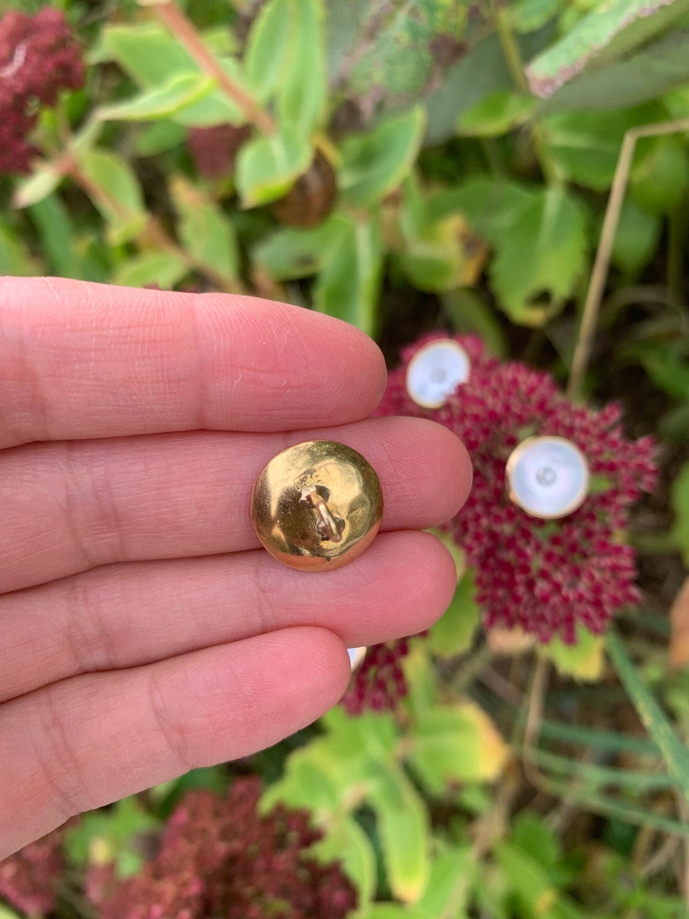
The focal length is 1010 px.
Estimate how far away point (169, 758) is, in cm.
20.7
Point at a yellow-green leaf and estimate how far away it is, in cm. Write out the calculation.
Position in the image: (401, 831)
Edge pixels: (388, 765), (414, 901)
Size in the image = √((414 − 388)² + (901 − 765)²) = 138 px
Actual size ≈ 3.7 cm
Distance from the camera = focal length × actual size / size in the image = 1010 × 3.7 / 138 = 27.1 cm
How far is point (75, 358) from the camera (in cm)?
20.8
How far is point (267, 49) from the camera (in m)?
0.250
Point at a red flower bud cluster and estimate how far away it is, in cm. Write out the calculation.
Position in the image: (520, 541)
Edge pixels: (467, 337), (594, 629)
Size in the image = √((594 − 467)² + (629 − 337)²) = 318 px
Actual size ≈ 6.8 cm
Distance from the camera = focal length × actual size / size in the image = 1010 × 6.8 / 318 = 21.6 cm
